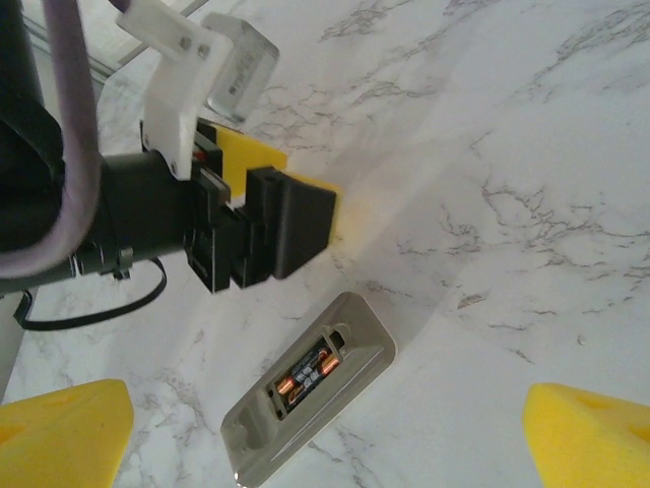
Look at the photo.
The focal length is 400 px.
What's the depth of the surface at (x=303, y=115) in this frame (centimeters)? 32.6 centimeters.
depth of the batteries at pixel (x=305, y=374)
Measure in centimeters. Depth: 22.4 centimeters.
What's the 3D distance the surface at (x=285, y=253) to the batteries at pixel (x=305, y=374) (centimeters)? Roughly 6.9 centimeters.
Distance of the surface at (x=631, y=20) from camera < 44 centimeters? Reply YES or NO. YES
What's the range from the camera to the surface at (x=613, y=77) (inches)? About 7.3 inches from the camera.
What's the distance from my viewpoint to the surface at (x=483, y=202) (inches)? About 8.2 inches.
